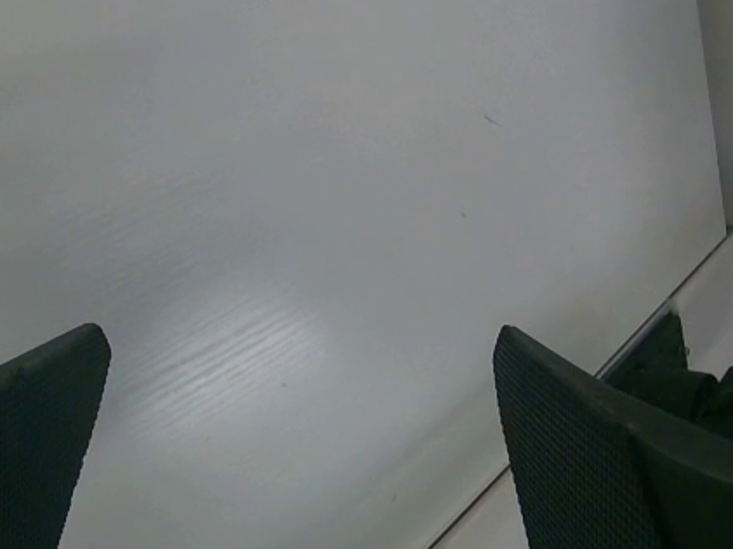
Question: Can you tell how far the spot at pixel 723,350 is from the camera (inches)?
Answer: approx. 30.8 inches

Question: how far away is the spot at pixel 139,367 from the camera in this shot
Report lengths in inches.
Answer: approx. 12.2 inches

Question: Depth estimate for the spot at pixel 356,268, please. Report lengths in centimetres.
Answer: approx. 40.1 centimetres

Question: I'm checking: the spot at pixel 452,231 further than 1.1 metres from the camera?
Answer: nope

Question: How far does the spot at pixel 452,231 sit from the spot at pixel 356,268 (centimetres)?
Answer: approx. 8.9 centimetres

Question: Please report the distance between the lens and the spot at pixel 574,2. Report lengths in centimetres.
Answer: approx. 54.3 centimetres

